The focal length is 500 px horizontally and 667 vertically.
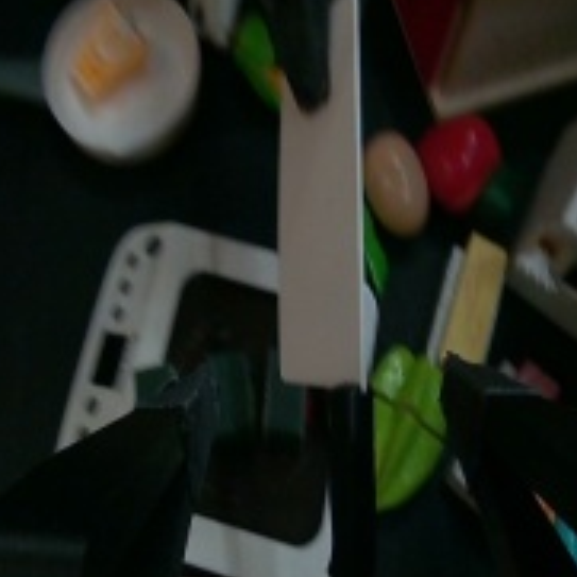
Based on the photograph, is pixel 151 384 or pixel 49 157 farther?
pixel 49 157

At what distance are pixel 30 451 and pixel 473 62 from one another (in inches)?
14.69

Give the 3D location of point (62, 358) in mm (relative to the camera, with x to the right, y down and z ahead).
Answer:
(-154, 36, 338)

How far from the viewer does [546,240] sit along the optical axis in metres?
0.304

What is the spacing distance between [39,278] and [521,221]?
35.5 centimetres

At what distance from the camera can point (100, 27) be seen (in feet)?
1.276

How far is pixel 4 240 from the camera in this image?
362mm

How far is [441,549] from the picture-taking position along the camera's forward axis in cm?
31.3

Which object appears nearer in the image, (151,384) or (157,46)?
(151,384)

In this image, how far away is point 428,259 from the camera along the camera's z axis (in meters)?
0.371

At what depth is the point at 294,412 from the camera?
0.276 metres

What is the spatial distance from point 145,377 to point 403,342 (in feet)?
0.579

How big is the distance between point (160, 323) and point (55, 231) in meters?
0.109

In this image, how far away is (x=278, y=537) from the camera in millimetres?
291

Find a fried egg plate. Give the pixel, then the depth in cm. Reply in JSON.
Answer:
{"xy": [116, 58], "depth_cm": 38.3}

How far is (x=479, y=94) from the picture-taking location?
0.408m

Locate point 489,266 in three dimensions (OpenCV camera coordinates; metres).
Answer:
(0.137, -0.011, 0.343)
